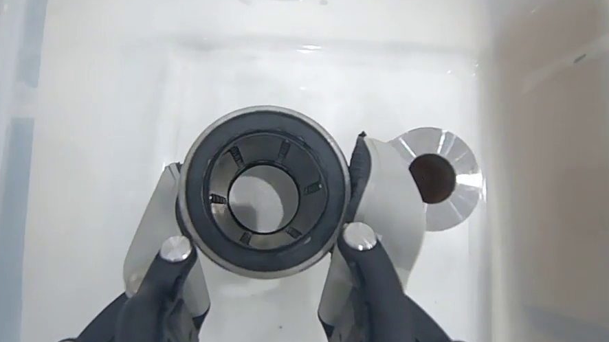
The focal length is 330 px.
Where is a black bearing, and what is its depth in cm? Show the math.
Location: (262, 126)
Opposite edges: (264, 106), (264, 278)
Span in pixels = 278 - 106 = 172 px
True span ≈ 5.4 cm
Depth = focal length * true span / span in pixels = 330 * 5.4 / 172 = 10.4 cm
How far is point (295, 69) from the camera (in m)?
0.169
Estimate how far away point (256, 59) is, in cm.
17.0
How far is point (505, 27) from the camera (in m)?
0.149
